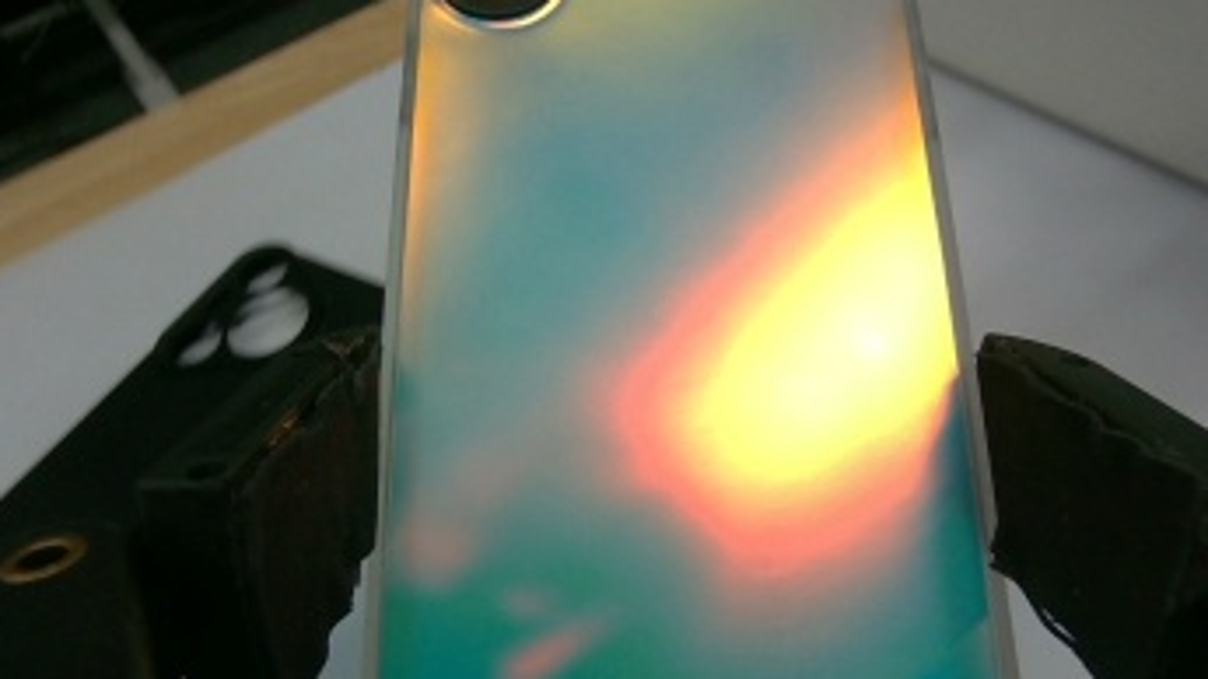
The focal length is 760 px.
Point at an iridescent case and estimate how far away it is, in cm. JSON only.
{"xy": [684, 593], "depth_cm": 8.4}
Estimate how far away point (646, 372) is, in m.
0.089
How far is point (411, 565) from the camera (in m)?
0.085
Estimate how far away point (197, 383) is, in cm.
25.4
